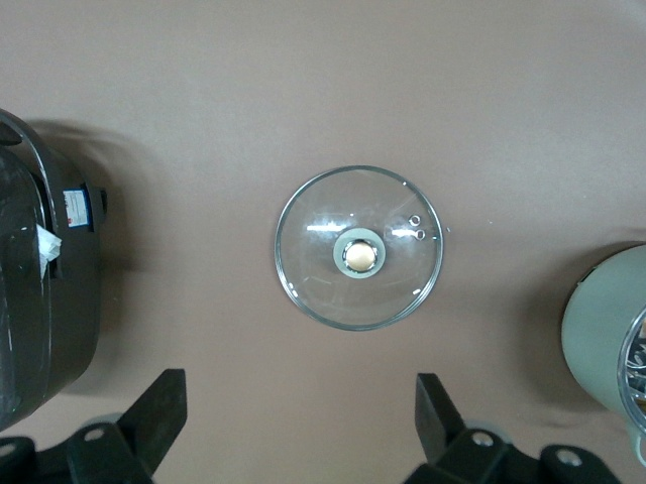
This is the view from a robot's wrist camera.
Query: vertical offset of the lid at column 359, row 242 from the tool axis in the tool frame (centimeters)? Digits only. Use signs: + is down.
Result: -3.7
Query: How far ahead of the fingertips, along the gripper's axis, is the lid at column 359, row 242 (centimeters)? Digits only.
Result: 35.0
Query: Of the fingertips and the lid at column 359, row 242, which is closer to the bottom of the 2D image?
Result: the fingertips
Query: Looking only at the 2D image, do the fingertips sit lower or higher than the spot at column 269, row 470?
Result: higher
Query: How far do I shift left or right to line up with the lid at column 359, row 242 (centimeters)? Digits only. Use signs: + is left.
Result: -5.3
